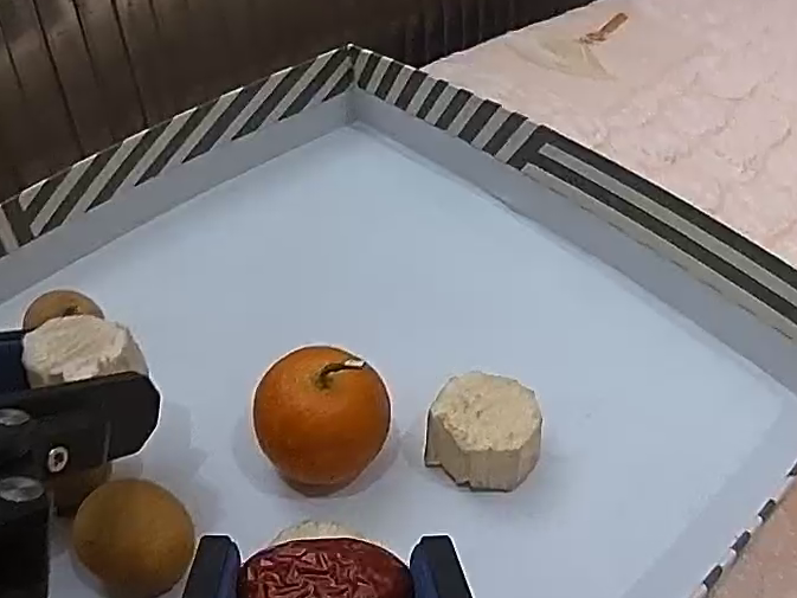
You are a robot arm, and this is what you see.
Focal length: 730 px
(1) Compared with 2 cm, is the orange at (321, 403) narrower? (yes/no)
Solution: No.
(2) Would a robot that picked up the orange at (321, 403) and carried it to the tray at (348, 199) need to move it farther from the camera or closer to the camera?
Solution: Farther.
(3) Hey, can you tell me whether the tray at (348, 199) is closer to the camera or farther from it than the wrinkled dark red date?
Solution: Farther.
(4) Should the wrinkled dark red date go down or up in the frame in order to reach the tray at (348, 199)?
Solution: Up.
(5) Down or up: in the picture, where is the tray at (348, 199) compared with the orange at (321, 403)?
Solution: Up.
